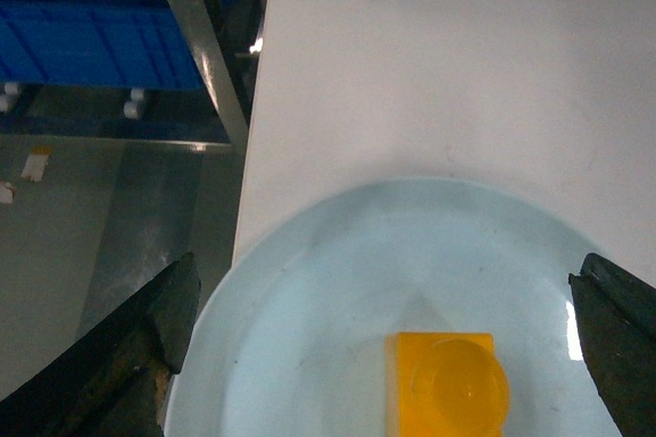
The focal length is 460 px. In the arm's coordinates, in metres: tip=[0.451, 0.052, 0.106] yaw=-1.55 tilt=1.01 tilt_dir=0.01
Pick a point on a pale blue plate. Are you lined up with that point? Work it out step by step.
Pale blue plate: pixel (423, 254)
Where the gripper would land if lowered straight down: (365, 334)
Error right in the picture ~ 0.026 m
Error up in the picture ~ 0.030 m
Picture right, in the arm's axes = (cos(yaw), sin(yaw)) = (cos(-1.55), sin(-1.55)) = (0.021, -1.000)
Picture up, in the arm's axes = (-sin(yaw), cos(yaw)) = (1.000, 0.021)
Move = error right * picture right + error up * picture up = 0.026 * (0.021, -1.000) + 0.030 * (1.000, 0.021) = (0.031, -0.025) m
New position = tip + move = (0.451, 0.052) + (0.031, -0.025) = (0.482, 0.027) m
Distance to move = sqrt(0.031**2 + (-0.025)**2) = 0.040 m
Lined up (within 0.02 m)? 0.040 >= 0.02, so no
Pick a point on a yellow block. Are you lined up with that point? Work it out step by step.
Yellow block: pixel (446, 379)
Where the gripper would land if lowered straight down: (365, 334)
Error right in the picture ~ 0.018 m
Error up in the picture ~ -0.019 m
Picture right, in the arm's axes = (cos(yaw), sin(yaw)) = (cos(-1.55), sin(-1.55)) = (0.021, -1.000)
Picture up, in the arm's axes = (-sin(yaw), cos(yaw)) = (1.000, 0.021)
Move = error right * picture right + error up * picture up = 0.018 * (0.021, -1.000) + (-0.019) * (1.000, 0.021) = (-0.019, -0.018) m
New position = tip + move = (0.451, 0.052) + (-0.019, -0.018) = (0.432, 0.034) m
Distance to move = sqrt((-0.019)**2 + (-0.018)**2) = 0.026 m
Lined up (within 0.02 m)? 0.026 >= 0.02, so no
